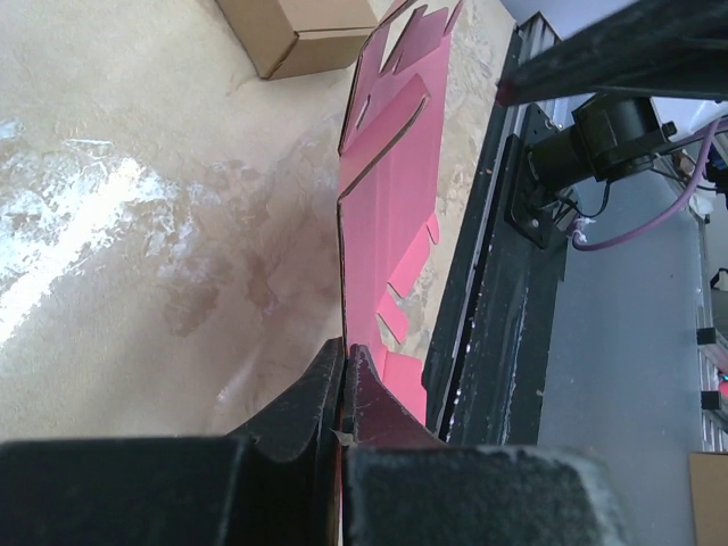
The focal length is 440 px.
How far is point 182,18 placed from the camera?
30.2 cm

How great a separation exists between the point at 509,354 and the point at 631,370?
10.16 inches

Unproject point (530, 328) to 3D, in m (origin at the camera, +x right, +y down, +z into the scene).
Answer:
(0.164, 0.053, 0.457)

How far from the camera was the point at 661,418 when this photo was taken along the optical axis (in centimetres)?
59.3

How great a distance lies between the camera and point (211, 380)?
0.851ft

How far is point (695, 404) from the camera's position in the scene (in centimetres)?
67.6

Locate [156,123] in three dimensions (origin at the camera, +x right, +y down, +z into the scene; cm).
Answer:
(-13.4, -9.6, 27.4)

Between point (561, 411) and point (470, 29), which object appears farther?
point (470, 29)

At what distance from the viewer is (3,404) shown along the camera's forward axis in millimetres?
201

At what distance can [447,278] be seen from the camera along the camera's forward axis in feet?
1.34

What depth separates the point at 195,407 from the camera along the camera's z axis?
25.0 centimetres

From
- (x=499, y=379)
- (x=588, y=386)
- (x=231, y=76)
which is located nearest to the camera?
(x=231, y=76)

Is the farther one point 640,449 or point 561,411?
point 640,449

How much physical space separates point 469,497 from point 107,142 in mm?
290

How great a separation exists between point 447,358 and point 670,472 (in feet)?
1.38

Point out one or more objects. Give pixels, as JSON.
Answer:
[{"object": "pink sheet", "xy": [387, 228]}]

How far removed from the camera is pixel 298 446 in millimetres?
66

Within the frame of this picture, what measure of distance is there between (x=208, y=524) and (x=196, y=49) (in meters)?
0.34
